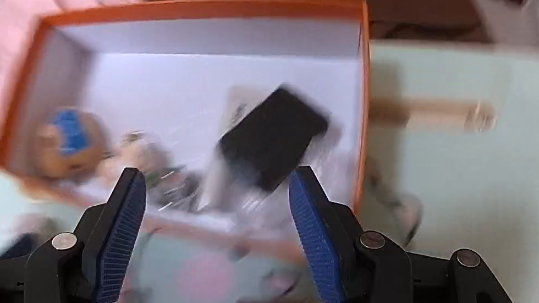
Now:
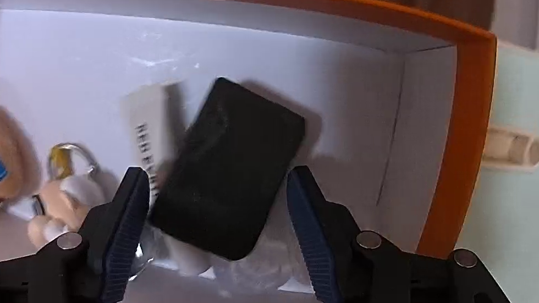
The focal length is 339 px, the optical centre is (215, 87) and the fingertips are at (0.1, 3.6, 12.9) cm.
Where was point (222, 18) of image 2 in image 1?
[268, 47]
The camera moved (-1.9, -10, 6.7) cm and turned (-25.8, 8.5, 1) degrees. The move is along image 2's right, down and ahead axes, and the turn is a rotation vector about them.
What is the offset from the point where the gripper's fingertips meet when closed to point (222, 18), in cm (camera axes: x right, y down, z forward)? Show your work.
Match in image 1: (268, 47)
Lens distortion: small
With the camera's turn undone = (268, 47) rotated by (25.8, -8.5, -1) degrees = (219, -128)
Shift in y = -128 - 18 = -146 px
Pixels from centre = -128 - 87 = -215 px
Depth = (focal length * move down - pixels from centre * move ahead) / shift = (339 * (-10) - (-215) * 6.7) / (-146) = (-3390 - (-1440.5)) / (-146) = -1949.5 / (-146) = 13.4 cm
Right of the camera = (x - centre x) * depth / focal length = (222 - 215) * 13.4 / 339 = 0.3 cm
Down from the camera = (y - centre y) * depth / focal length = (18 - 87) * 13.4 / 339 = -2.7 cm
Offset = (right, down, depth) - fingertips = (0.3, -2.7, 13.4) - (0.1, 3.6, 12.9) = (0.2, -6.3, 0.5) cm
Between the fingers? no
